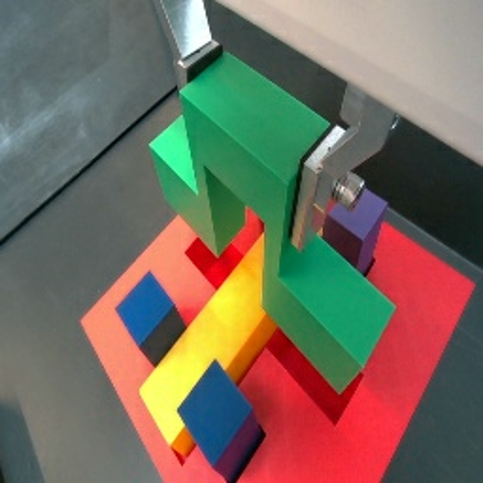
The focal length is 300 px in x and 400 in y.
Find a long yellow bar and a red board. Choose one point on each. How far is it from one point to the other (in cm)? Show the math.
Long yellow bar: at (202, 355), depth ≈ 19.9 cm
Red board: at (427, 317), depth ≈ 21.3 cm
Offset in the image plane ≈ 16.3 cm
Depth offset = 21.3 - 19.9 = 1.4 cm
Total distance = √(offset in the image plane² + depth offset²) = √(16.3² + 1.4²) = 16.4 cm
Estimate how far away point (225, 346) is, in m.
0.200
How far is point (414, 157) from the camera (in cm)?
27.6
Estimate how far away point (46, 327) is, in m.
0.327
